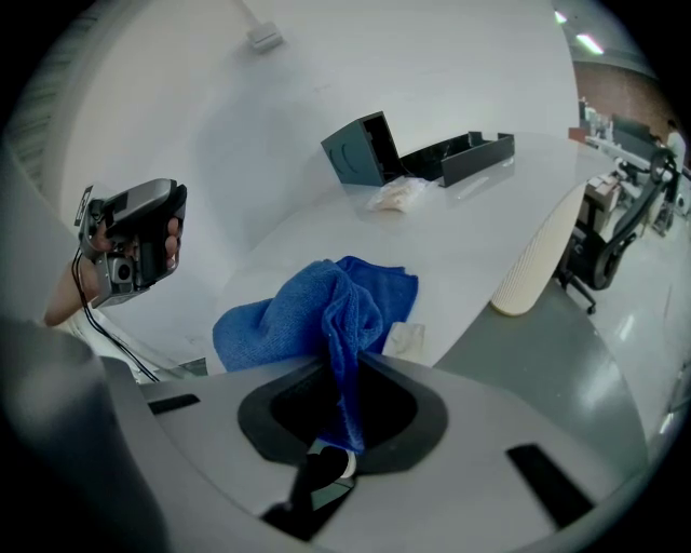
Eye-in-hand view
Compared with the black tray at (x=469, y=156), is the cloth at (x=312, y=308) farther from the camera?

no

